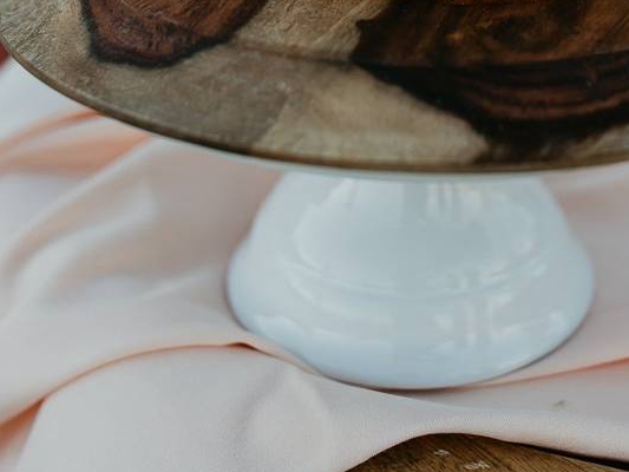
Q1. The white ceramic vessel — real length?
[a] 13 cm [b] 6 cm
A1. a

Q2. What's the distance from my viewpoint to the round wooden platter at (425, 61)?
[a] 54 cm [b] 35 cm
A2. a

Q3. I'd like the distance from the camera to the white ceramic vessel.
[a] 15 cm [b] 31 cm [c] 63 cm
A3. c

